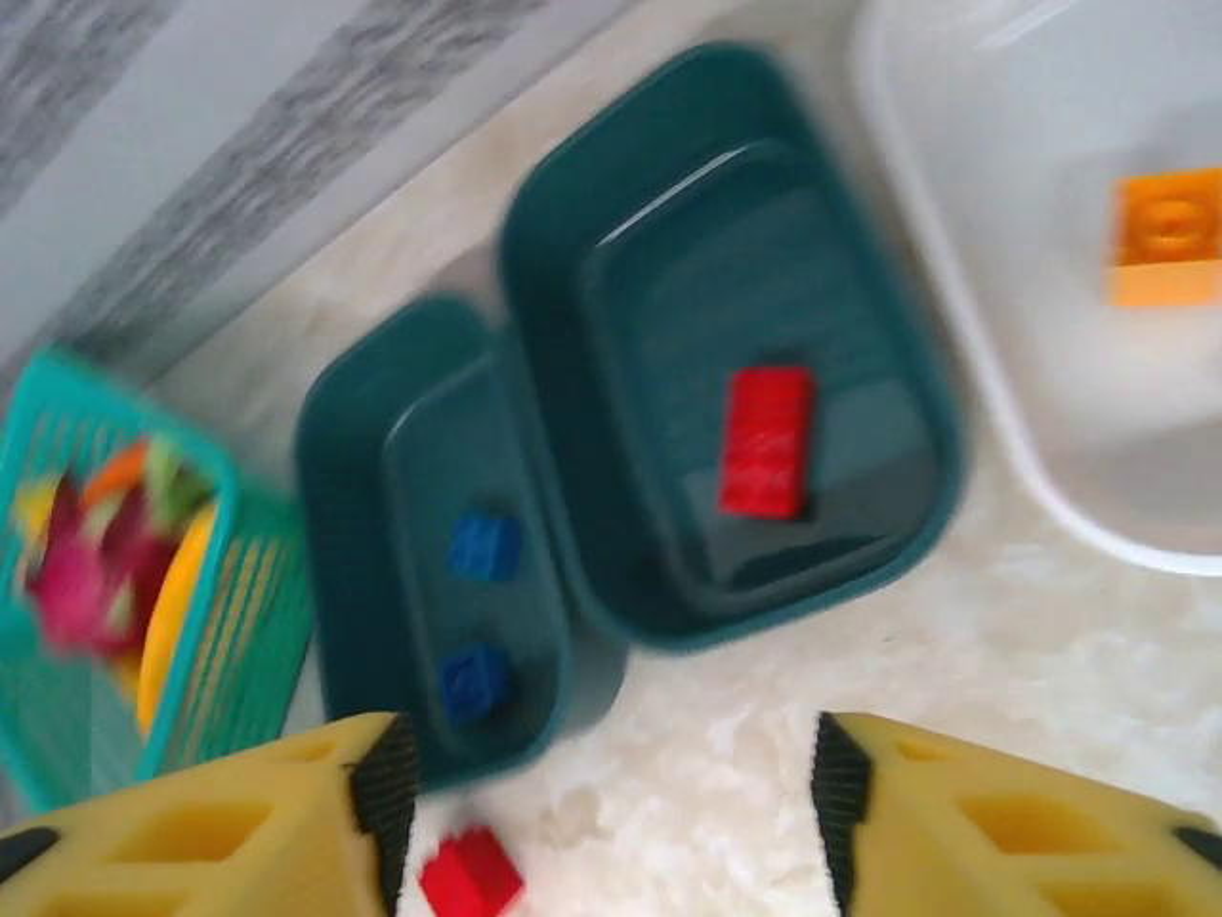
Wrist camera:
From the viewpoint of someone looking back toward the camera, is the red brick @ (766, 440) right of the orange brick @ (1167, 241)? yes
Looking through the camera, which side of the red brick @ (766, 440) does the orange brick @ (1167, 241) sit on, left or right? right
If the camera had to face the white tub @ (1033, 287) squarely, which way would it rotate, left or right? right
